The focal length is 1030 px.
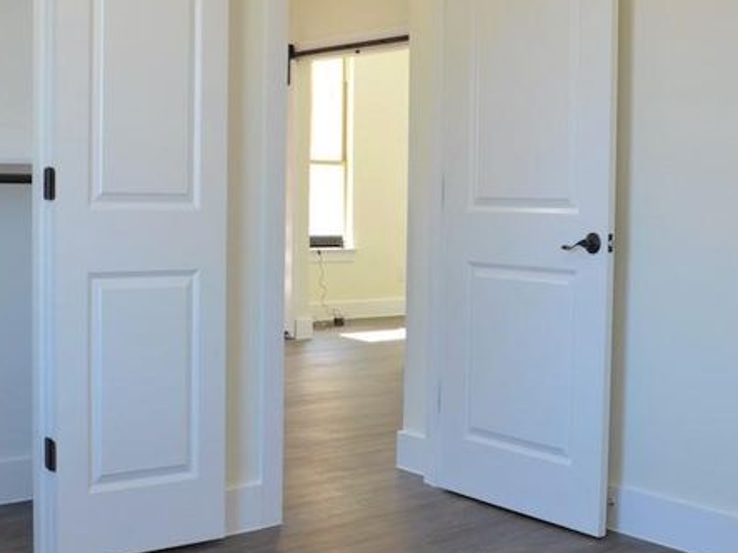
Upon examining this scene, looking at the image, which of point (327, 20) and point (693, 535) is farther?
point (327, 20)

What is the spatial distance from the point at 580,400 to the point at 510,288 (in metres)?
0.47

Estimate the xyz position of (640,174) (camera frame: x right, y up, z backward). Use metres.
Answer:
(0.90, 0.34, -3.51)

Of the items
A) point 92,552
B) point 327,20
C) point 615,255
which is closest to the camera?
point 92,552

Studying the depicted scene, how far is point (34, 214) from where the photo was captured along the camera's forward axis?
9.76 feet

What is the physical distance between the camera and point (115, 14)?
2960 millimetres

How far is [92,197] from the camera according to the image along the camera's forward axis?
296 cm

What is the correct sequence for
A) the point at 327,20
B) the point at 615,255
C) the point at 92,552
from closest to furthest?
the point at 92,552, the point at 615,255, the point at 327,20

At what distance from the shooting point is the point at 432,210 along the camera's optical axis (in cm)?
403

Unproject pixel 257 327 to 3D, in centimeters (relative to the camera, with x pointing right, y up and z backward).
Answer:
(-37, -17, -342)

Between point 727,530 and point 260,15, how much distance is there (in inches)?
86.0

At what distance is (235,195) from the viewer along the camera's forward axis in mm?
3341

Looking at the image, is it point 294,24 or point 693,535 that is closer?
point 693,535

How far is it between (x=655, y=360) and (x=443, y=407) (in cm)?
85

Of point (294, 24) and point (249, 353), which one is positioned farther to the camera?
point (294, 24)

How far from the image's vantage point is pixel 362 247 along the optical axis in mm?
9624

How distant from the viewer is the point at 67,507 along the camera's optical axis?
2.97 metres

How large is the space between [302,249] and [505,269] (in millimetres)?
4793

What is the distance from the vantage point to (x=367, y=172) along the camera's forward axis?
9.72 m

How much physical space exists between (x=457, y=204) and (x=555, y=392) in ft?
2.63

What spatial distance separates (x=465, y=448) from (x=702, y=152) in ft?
4.45

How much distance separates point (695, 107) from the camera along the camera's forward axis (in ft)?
11.0

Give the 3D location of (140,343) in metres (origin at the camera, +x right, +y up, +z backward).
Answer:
(-0.69, -0.21, -3.09)
